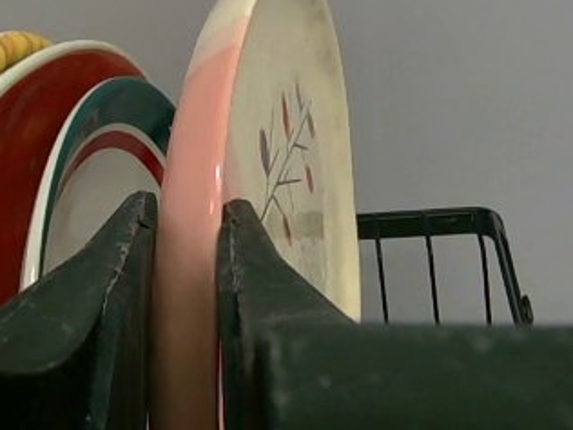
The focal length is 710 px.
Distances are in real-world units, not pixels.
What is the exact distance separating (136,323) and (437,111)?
0.31m

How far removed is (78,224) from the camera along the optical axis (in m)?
0.22

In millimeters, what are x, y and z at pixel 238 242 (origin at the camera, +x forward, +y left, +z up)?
(115, 8, -4)

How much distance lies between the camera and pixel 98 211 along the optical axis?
0.788 ft

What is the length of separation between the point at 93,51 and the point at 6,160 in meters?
0.06

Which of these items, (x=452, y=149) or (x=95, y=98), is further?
(x=452, y=149)

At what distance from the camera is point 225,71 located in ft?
0.51

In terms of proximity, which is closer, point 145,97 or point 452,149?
point 145,97

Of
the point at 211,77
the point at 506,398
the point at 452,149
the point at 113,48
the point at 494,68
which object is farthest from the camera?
the point at 452,149

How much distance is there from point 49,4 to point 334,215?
165 millimetres

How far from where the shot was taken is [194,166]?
139 mm

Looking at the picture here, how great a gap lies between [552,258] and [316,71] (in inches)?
10.97

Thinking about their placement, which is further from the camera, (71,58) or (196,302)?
(71,58)

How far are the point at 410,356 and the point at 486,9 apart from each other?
1.092 ft

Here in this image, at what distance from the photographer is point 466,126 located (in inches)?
15.39

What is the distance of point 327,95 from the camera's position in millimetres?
277

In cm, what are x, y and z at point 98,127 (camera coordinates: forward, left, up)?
(23.1, 6.2, 2.9)

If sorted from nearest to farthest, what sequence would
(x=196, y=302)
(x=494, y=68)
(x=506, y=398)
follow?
(x=506, y=398) → (x=196, y=302) → (x=494, y=68)

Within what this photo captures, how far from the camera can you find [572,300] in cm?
51.4

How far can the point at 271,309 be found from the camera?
0.292 ft

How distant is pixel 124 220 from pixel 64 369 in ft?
0.22

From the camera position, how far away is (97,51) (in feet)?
0.76

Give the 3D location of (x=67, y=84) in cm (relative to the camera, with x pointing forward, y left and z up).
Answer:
(21.4, 6.8, 4.0)
